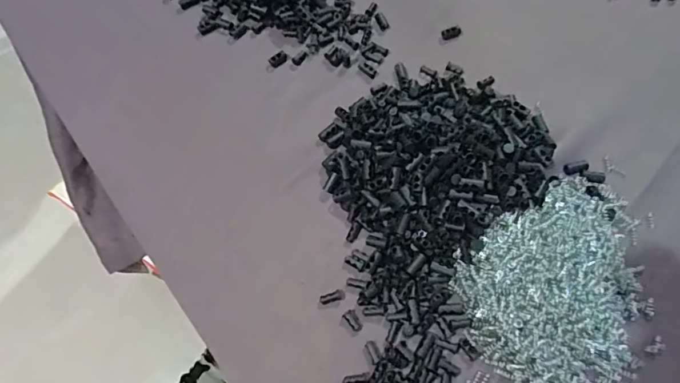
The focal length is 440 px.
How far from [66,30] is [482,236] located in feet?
1.914

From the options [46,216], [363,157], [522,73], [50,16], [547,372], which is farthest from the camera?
[46,216]

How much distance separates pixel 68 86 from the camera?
0.601 meters

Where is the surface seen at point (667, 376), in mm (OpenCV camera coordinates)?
(233, 132, 315)

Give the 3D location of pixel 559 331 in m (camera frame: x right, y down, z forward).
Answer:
(0.157, 0.100, 0.316)

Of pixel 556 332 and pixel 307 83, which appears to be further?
pixel 307 83

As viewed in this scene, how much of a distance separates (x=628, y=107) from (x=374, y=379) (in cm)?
34.0

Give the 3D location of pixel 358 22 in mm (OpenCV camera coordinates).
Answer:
(19, -179, 467)

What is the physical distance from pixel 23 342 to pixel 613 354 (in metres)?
1.063

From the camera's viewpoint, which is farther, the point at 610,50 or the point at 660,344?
the point at 610,50

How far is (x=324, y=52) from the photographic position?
45.2 centimetres

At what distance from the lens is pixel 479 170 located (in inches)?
13.92

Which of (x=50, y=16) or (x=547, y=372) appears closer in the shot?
(x=547, y=372)

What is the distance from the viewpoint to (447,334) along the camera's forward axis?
33.2 centimetres

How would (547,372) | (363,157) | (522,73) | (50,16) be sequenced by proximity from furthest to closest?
(50,16), (522,73), (363,157), (547,372)

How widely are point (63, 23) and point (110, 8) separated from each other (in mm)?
63

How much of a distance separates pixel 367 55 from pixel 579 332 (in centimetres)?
30.8

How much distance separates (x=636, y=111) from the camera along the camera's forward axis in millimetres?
412

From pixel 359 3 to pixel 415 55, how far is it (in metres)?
0.094

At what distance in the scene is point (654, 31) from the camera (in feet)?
1.439

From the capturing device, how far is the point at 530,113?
1.339 feet

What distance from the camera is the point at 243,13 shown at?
47.1 centimetres

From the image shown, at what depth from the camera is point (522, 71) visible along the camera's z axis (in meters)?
0.432
